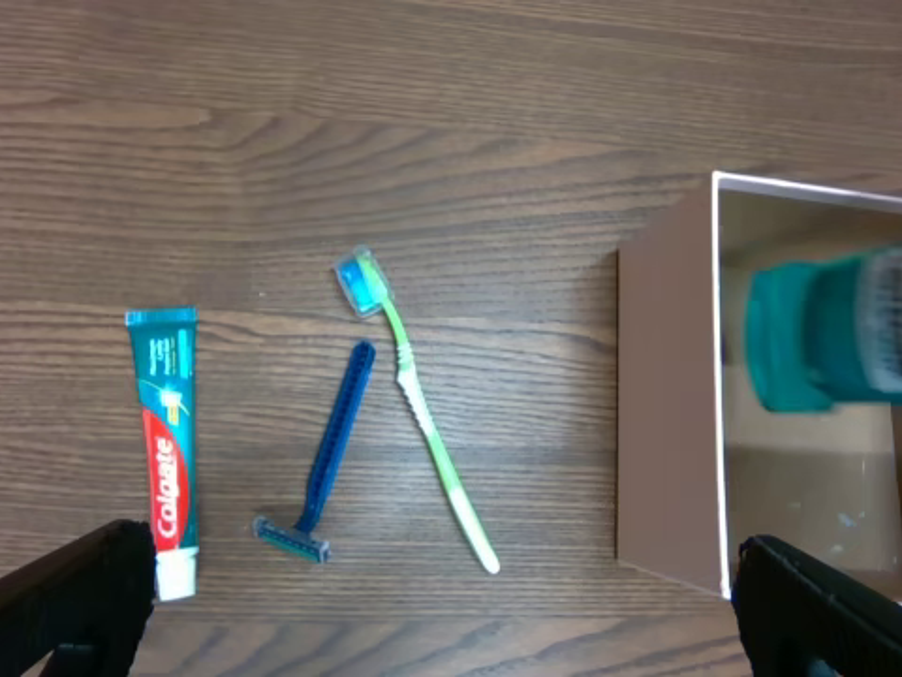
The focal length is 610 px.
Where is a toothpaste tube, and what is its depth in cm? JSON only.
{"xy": [162, 328], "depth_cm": 31.9}
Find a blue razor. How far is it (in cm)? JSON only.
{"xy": [295, 542], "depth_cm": 30.9}
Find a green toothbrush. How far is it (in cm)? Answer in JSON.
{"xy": [357, 271], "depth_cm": 33.7}
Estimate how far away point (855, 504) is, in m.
0.363
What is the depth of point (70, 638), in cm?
7.6
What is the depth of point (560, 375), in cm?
35.5
